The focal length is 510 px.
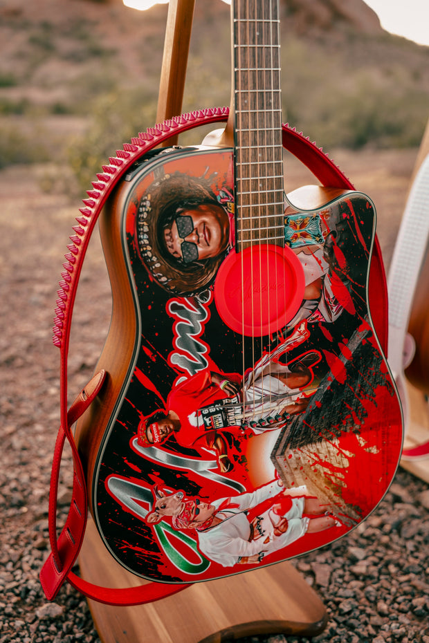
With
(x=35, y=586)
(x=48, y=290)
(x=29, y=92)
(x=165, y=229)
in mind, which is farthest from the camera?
(x=29, y=92)

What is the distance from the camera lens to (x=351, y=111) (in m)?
7.28

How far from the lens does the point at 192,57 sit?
23.1 ft

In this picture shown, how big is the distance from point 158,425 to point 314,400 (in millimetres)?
289

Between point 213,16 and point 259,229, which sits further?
point 213,16

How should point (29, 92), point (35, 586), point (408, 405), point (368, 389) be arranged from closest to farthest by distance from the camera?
1. point (368, 389)
2. point (35, 586)
3. point (408, 405)
4. point (29, 92)

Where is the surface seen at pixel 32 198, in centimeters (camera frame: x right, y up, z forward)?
(-181, 122, 509)

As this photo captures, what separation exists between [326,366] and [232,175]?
0.37 metres

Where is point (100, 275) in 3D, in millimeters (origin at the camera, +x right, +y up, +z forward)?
(-737, 298, 3326)

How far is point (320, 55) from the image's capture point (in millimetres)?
8133

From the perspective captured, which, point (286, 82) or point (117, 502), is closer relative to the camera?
point (117, 502)

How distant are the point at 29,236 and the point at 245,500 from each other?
3603mm

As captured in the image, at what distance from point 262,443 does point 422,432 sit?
2.84 feet

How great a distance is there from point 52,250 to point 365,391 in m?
3.20

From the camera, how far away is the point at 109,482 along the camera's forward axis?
2.65 ft

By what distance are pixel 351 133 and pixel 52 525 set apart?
7293mm

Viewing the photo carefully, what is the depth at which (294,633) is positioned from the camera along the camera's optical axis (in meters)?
1.02

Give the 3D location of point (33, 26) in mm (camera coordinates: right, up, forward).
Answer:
(-2570, 4192, 7297)

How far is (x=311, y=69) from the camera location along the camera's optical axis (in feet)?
25.8

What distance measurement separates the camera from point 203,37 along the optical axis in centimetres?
785

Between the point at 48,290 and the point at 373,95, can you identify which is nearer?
the point at 48,290

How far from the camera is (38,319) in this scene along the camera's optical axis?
265 centimetres

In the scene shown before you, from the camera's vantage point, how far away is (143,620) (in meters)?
1.00
